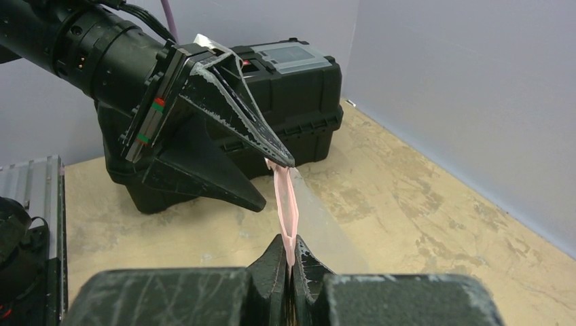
How far is the spot at pixel x=134, y=94 from where the picture was taken? Measure in cm. Roughly is fine.
About 19 centimetres
How much further away from here is the spot at pixel x=75, y=221 than the spot at pixel x=89, y=71? Measure in cm. Roughly is fine.
About 31 centimetres
camera to the spot at pixel x=337, y=250 distance pls
Measure in cm. Roughly is fine.
About 47 centimetres
How far does the spot at pixel x=342, y=127 sit from the spot at pixel x=469, y=155? Measure in cm. Roughly is fine.
About 29 centimetres
the spot at pixel x=342, y=127 further from lens than the spot at pixel x=469, y=155
Yes
Checking: how far is the spot at pixel x=76, y=22 from my camera right now? Measure in cm. Roughly is fine.
About 18 centimetres
